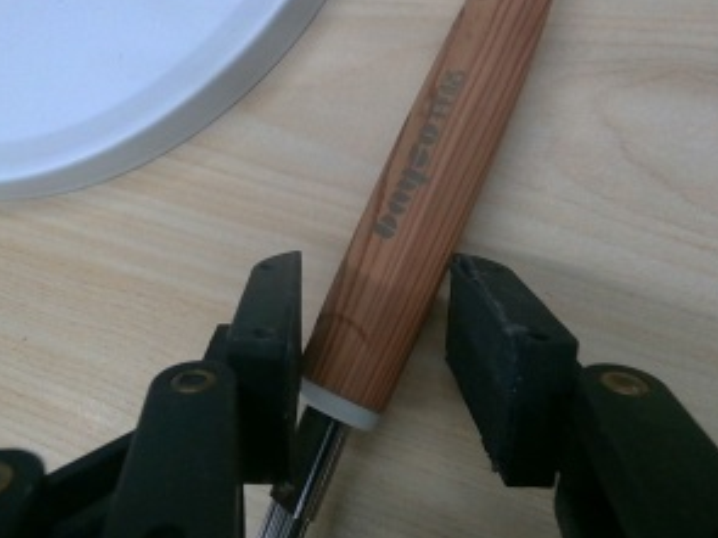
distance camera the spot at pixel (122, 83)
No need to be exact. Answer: about 0.13 m
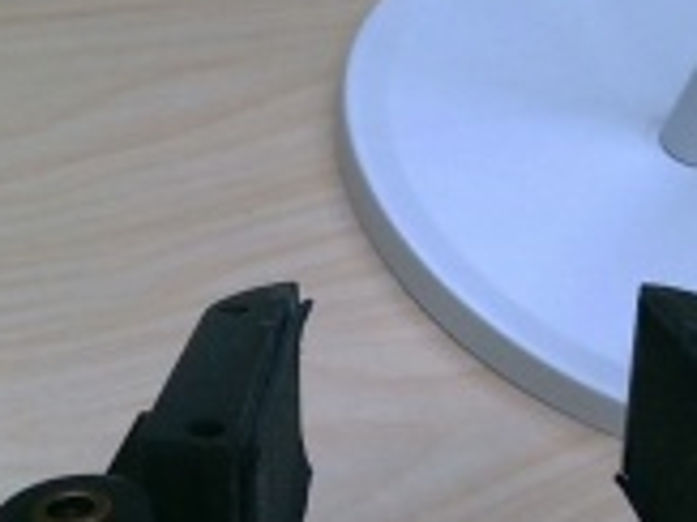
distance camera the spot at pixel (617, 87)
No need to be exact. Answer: about 0.29 m
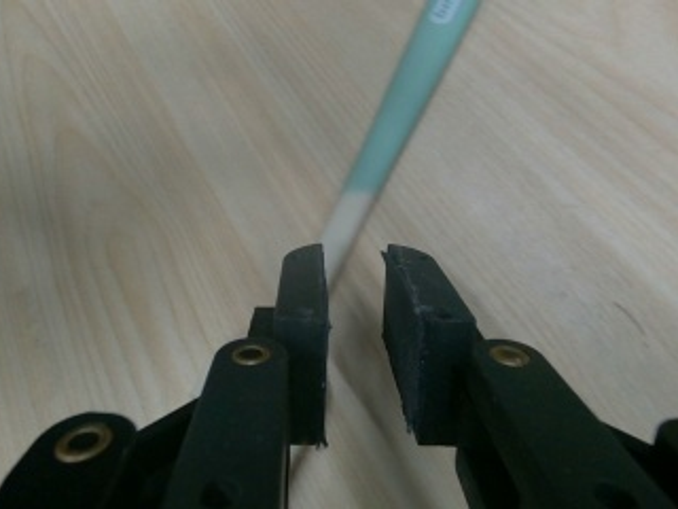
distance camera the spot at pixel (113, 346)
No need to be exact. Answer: about 0.13 m
